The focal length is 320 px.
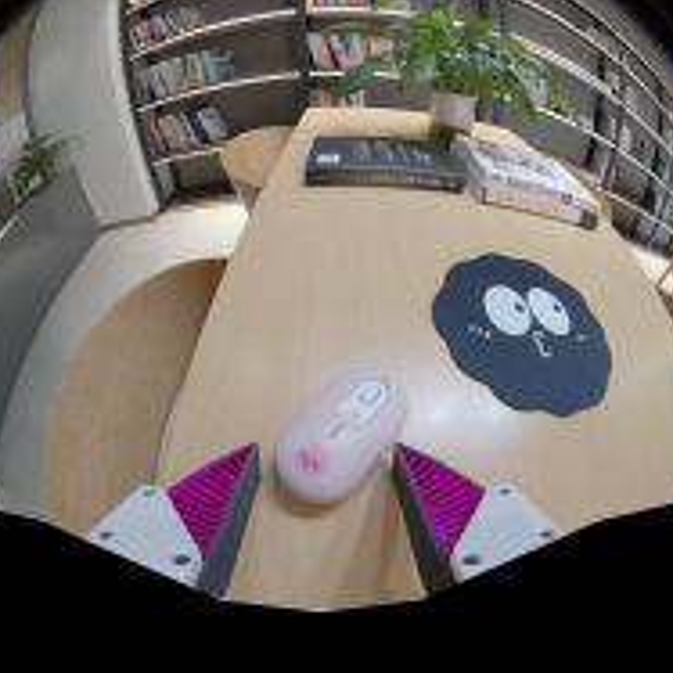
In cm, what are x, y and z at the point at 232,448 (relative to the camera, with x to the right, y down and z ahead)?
(-7.4, 8.1, 20.9)

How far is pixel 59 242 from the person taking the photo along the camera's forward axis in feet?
4.763

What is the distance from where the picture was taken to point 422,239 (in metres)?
0.353

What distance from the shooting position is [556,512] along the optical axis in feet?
0.540

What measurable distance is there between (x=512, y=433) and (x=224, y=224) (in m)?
1.958

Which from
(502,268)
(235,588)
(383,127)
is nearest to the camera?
(235,588)

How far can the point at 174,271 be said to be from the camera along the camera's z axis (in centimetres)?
36.9

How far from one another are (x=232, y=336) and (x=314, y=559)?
0.640ft

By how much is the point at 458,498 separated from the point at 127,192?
2.455 metres

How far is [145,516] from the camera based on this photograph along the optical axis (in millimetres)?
77

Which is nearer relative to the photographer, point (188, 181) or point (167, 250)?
point (167, 250)

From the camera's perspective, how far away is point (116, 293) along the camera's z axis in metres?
1.467

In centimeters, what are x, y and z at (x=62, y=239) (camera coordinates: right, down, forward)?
(-191.8, -67.1, 148.3)

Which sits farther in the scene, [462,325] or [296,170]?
[296,170]

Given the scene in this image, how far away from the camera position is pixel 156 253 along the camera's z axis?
65.49 inches

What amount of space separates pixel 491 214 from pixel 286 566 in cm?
48.1

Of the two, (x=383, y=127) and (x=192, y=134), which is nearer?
(x=383, y=127)

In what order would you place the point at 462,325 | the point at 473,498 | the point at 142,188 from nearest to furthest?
the point at 473,498, the point at 462,325, the point at 142,188

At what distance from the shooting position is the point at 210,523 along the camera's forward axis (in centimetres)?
8.5

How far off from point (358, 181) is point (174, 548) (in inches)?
18.55

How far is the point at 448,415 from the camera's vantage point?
0.223 meters

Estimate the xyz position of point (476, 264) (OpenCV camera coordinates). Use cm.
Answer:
(15.8, -7.9, 32.2)

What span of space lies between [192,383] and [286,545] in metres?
0.148
